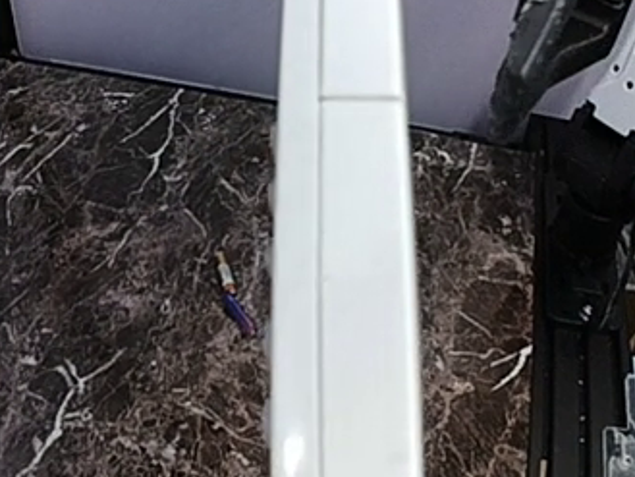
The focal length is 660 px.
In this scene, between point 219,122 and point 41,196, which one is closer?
point 41,196

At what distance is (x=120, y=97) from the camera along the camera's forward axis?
2.414 feet

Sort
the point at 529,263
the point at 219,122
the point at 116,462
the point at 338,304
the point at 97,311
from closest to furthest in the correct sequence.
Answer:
the point at 338,304 → the point at 116,462 → the point at 97,311 → the point at 529,263 → the point at 219,122

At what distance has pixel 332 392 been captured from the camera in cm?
6.5

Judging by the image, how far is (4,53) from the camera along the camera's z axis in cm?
85.6

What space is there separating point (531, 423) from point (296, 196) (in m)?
0.448

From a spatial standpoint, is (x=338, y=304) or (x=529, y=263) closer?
(x=338, y=304)

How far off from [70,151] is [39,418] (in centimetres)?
31.4

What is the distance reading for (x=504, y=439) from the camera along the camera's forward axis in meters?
0.455

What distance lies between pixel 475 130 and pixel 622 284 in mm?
303

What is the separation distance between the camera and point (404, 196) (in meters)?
0.072

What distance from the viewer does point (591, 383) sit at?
0.487 meters

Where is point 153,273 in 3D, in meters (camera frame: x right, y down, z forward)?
(-0.139, 0.031, 0.553)

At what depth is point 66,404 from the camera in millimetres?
457

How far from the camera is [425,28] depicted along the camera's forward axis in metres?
0.714

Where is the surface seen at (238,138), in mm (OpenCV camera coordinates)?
(-84, -105, 692)

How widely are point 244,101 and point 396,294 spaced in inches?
27.46

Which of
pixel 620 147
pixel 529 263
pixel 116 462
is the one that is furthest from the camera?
pixel 529 263

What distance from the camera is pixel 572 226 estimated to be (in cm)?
55.0

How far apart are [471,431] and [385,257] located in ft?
1.400

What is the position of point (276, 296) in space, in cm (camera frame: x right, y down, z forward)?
(-0.4, 0.6, 6.9)

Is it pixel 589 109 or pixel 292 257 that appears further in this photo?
pixel 589 109

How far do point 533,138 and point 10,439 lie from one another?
1.995ft
